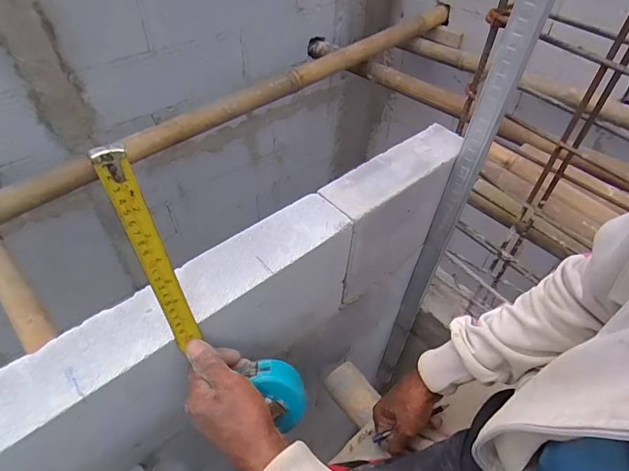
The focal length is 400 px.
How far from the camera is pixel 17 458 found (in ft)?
1.093

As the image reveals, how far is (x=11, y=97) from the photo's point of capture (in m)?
1.124

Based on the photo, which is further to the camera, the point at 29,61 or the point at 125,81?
the point at 125,81

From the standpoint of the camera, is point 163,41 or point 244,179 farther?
point 244,179

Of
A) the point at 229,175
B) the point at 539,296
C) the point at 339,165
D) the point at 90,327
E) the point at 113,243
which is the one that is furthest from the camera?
the point at 339,165

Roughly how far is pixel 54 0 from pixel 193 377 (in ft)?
3.762

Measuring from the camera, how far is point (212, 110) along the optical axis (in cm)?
116.1

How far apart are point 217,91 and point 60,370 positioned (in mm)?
1330

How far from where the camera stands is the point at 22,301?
82.7 cm

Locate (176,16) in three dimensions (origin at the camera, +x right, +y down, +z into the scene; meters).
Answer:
(-0.430, -0.681, 1.254)

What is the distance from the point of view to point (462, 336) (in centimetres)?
47.5

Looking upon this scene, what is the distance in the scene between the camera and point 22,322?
2.618 ft

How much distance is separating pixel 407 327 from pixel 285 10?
1.217 meters

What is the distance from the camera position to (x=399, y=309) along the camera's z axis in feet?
2.924

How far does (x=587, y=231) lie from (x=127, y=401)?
37.02 inches

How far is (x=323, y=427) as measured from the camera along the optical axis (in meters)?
1.221

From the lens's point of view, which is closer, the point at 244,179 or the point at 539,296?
the point at 539,296

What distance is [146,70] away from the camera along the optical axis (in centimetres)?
131.7

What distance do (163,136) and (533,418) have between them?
109.7 cm

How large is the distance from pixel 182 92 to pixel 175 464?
122.1cm

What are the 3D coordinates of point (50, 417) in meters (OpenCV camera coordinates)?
(-0.221, 0.152, 0.337)

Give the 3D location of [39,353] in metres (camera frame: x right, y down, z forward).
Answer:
(-0.254, 0.109, 0.372)

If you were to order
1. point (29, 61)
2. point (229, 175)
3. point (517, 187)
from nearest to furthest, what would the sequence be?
point (517, 187), point (29, 61), point (229, 175)
